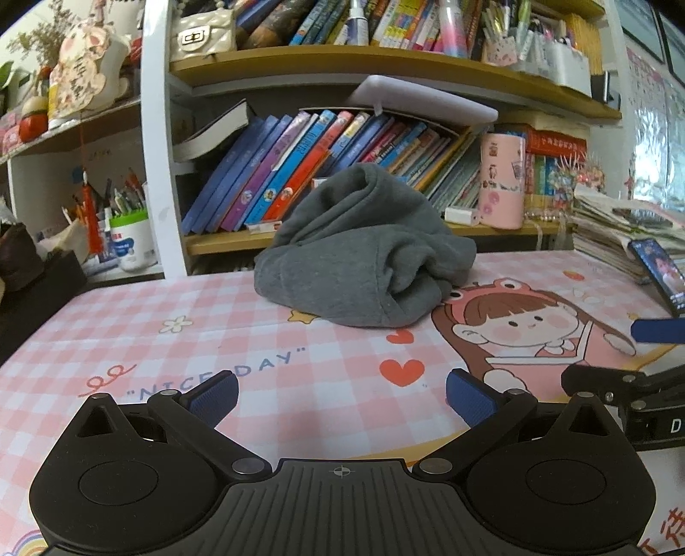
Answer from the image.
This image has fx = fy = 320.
For this image, determine the depth of the bookshelf at [385, 64]. Measure in inches. Just the number.
16.2

Estimate the distance from the camera to the surface at [295, 191]. Measure in inches. Just the number.
19.7

Please report how much more distance separates the camera from the surface at [387, 104] than from the bench at [128, 324]. Measure in inches. Just the number.
4.8

So how far away from us is the surface at [304, 211] in this picture in inches? Just the number.
14.0

What's the distance to the surface at [549, 217] from the camera position in inches? Just the number.
21.9

Determine whether the surface at [224, 459] is located at a distance greater than 6in from the camera.
No.

Are the camera and the surface at [374, 76] separated by more than 5.6in?
Yes.

